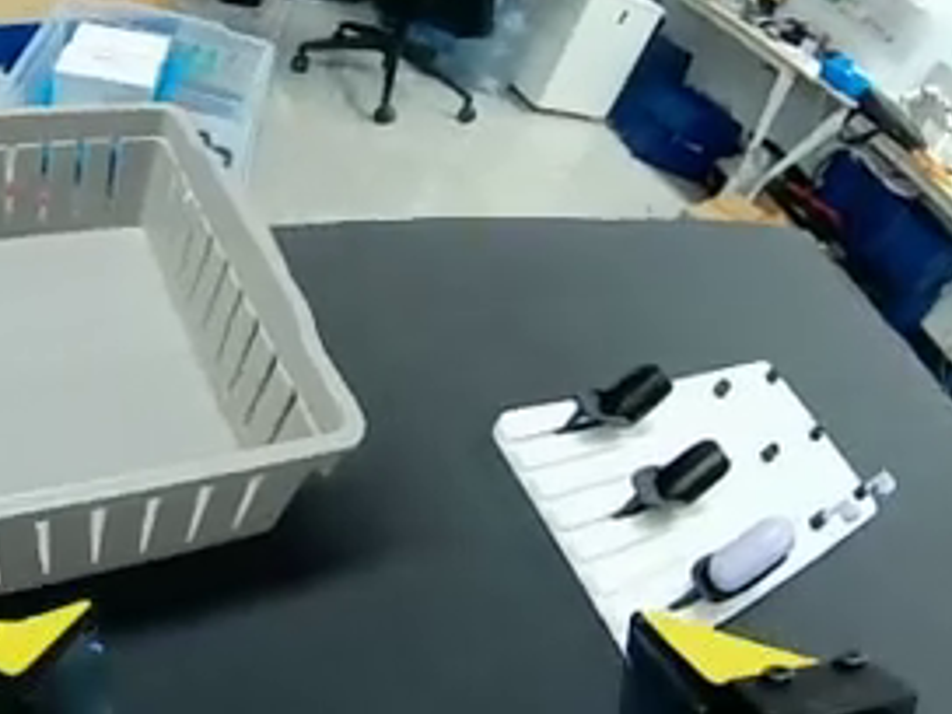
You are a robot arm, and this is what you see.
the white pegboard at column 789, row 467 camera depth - 46 centimetres
